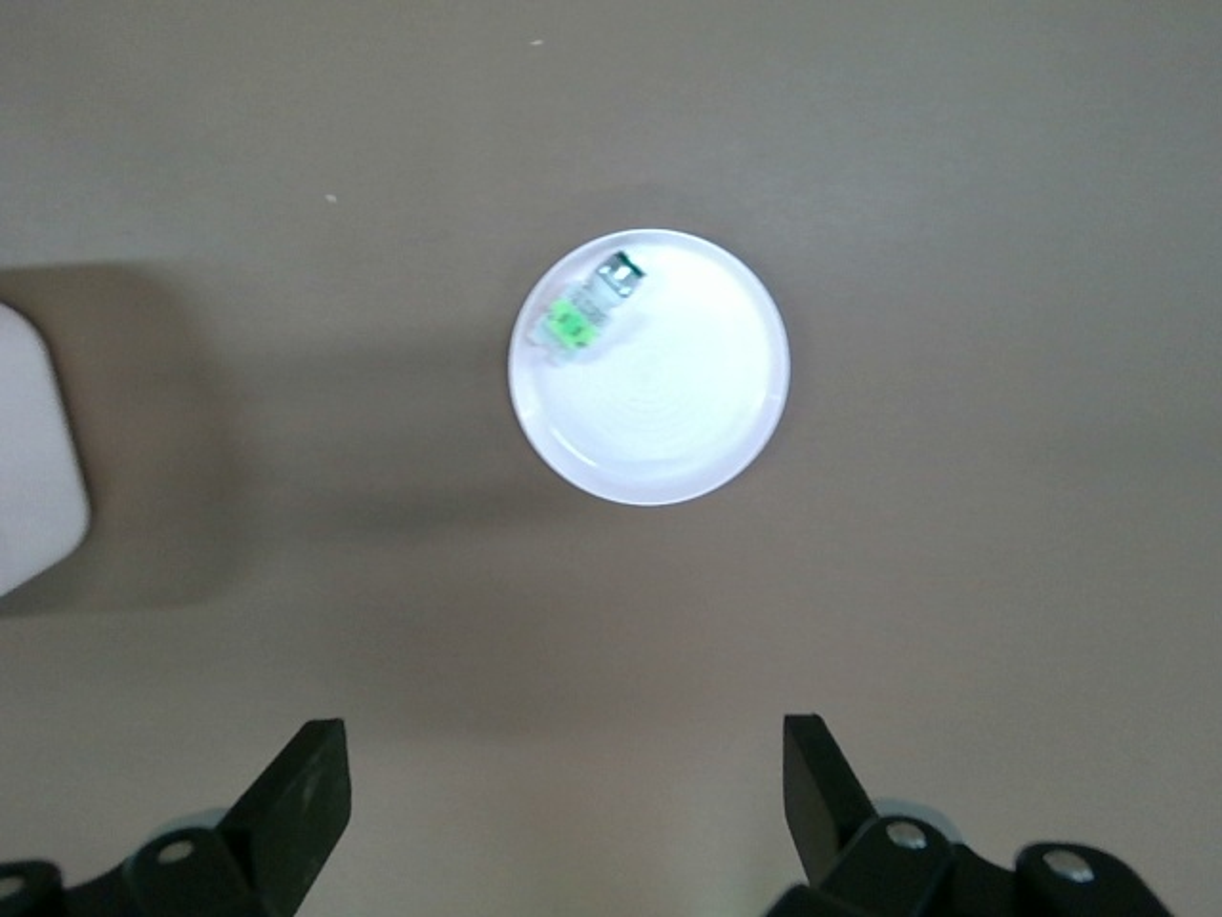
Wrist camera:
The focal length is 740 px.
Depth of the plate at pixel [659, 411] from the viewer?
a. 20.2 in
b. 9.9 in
a
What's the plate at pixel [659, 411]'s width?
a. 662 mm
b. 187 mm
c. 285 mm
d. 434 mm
b
